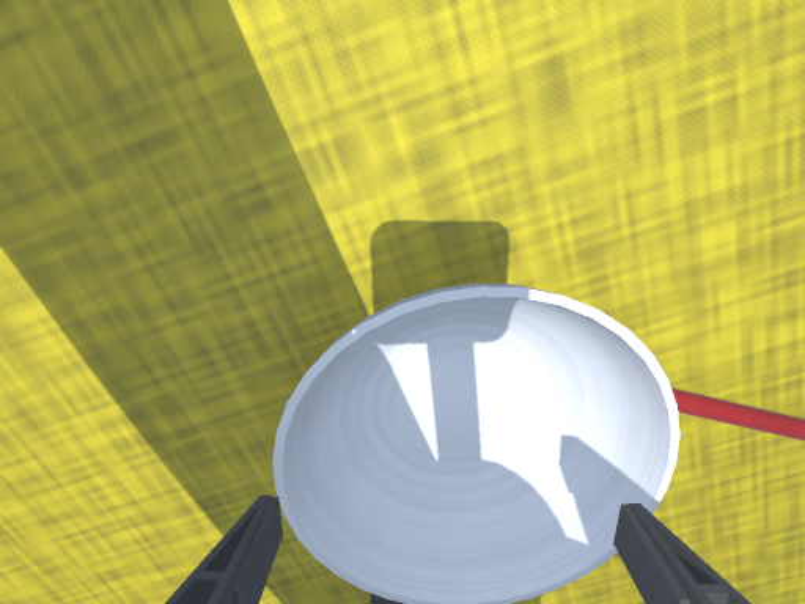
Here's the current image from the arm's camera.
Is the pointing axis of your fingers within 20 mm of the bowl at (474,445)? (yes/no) No
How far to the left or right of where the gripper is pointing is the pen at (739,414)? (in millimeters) Right by 128 mm
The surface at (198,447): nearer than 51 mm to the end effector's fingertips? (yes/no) No
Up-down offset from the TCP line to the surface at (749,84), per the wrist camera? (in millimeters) Up by 117 mm
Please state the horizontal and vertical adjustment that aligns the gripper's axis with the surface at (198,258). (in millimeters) Left by 88 mm and up by 59 mm
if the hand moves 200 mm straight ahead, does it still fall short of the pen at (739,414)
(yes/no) No
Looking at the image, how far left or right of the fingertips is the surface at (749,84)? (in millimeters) Right by 100 mm
